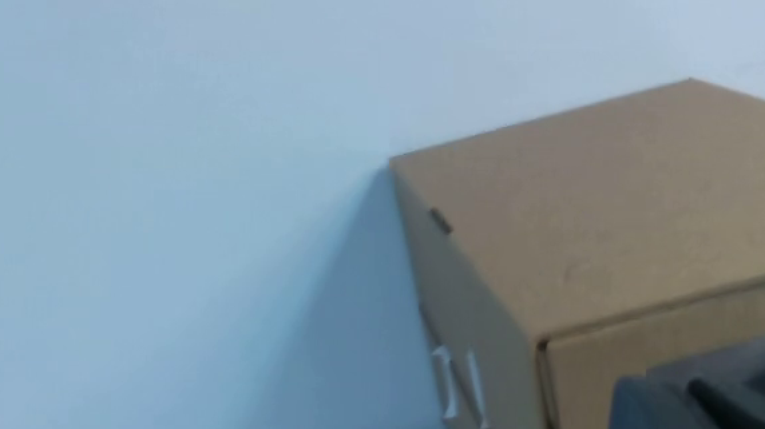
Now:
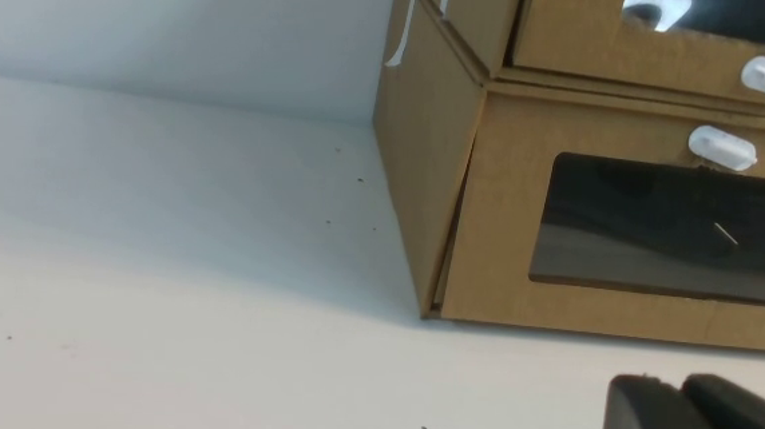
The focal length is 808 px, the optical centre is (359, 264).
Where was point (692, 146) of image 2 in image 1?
out of view
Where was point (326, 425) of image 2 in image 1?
out of view
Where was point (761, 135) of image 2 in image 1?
out of view
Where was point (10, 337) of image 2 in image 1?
out of view
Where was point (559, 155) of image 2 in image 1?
out of view
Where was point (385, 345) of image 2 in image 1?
out of view
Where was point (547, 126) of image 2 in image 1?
out of view
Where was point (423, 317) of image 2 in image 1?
out of view
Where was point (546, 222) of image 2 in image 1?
out of view
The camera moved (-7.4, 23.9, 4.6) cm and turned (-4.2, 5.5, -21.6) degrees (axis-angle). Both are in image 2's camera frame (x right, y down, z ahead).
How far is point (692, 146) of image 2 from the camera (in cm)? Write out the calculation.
In image 1: out of view, so can't triangulate
Depth ≈ 41.4 cm
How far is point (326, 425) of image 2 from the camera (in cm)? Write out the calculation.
In image 1: out of view, so can't triangulate
Depth ≈ 36.8 cm
